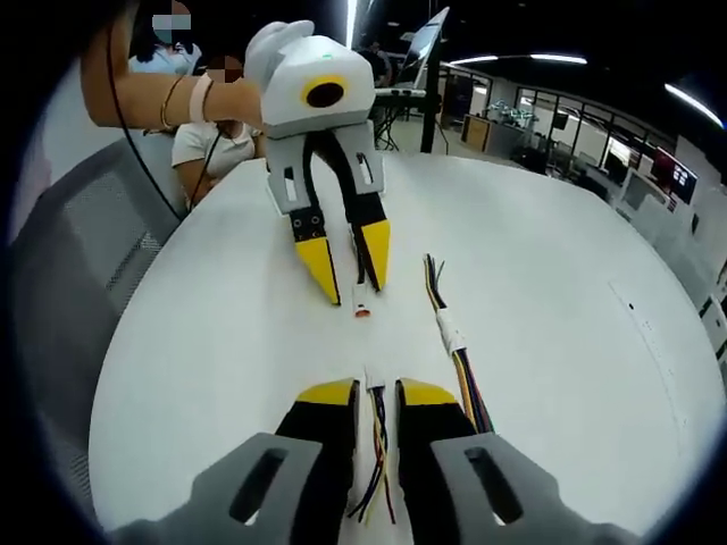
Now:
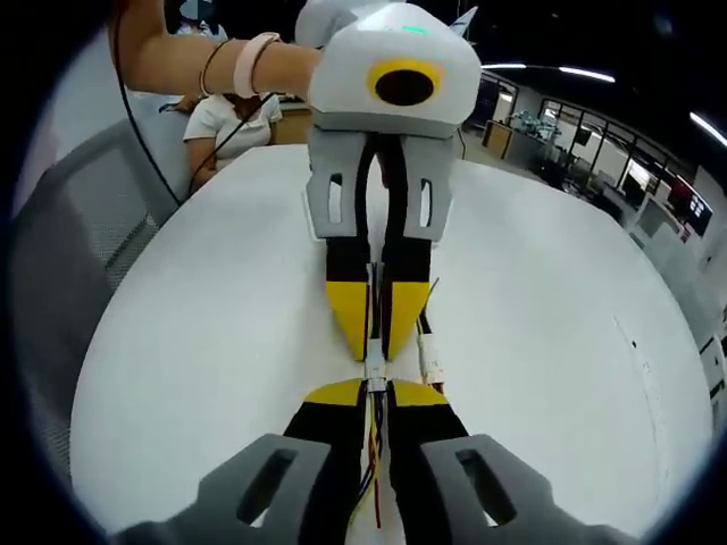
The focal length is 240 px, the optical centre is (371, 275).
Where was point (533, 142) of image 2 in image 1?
[511, 131]
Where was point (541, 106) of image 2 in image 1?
[516, 95]
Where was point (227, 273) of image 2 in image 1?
[238, 275]
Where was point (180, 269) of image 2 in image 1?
[188, 278]
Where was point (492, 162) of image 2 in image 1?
[473, 155]
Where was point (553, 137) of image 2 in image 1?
[531, 125]
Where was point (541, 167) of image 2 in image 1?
[522, 155]
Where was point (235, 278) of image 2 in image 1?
[246, 279]
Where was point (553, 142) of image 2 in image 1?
[532, 129]
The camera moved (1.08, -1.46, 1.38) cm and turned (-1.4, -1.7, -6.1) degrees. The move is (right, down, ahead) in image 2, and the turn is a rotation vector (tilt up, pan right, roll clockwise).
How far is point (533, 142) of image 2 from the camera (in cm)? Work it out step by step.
Same point in image 1: (511, 131)
Lens distortion: too large to triangulate
Depth ≈ 346.9 cm
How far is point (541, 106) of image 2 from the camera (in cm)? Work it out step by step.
Same point in image 1: (516, 95)
Lens distortion: too large to triangulate
Depth ≈ 345.9 cm
